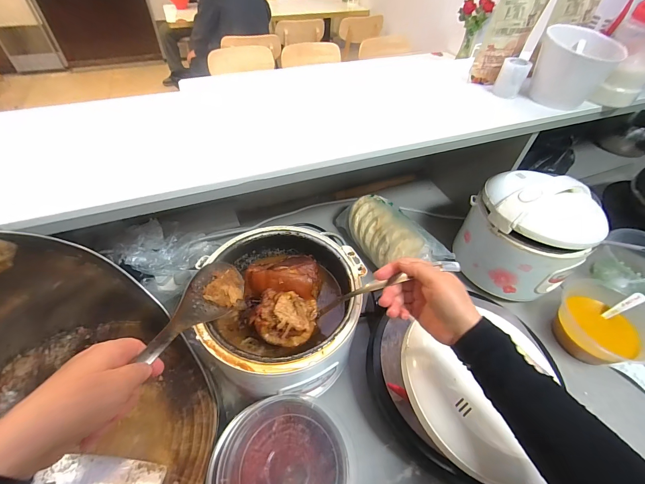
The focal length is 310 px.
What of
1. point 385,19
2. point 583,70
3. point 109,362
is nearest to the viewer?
point 109,362

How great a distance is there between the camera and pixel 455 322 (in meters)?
0.33

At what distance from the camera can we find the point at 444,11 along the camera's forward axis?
1.81 metres

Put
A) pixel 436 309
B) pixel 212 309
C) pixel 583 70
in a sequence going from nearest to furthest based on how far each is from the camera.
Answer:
pixel 436 309
pixel 212 309
pixel 583 70

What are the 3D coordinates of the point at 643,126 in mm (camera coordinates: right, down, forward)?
(1021, -366, 976)

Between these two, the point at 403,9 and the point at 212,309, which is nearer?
the point at 212,309

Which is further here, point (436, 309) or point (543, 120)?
point (543, 120)

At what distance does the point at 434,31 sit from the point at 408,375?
7.279ft

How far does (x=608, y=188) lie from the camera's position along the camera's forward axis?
0.82 meters

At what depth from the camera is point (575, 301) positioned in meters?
0.65

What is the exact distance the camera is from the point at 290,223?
31.92 inches

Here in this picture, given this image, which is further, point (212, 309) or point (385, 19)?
point (385, 19)

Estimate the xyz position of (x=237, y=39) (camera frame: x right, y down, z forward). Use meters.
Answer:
(-0.549, -1.308, 1.981)

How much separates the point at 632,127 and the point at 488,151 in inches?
27.15

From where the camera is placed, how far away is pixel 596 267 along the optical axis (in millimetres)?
747

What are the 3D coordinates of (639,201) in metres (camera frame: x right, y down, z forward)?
(0.788, -0.100, 0.762)

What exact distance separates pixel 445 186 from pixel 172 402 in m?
0.80

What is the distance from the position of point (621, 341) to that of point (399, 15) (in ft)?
7.94

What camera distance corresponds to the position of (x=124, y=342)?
287 mm

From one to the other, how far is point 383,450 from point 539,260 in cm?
43.5

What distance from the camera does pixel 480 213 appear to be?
0.63 m

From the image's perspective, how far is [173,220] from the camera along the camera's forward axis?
2.352ft

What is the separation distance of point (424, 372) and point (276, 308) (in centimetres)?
22.4
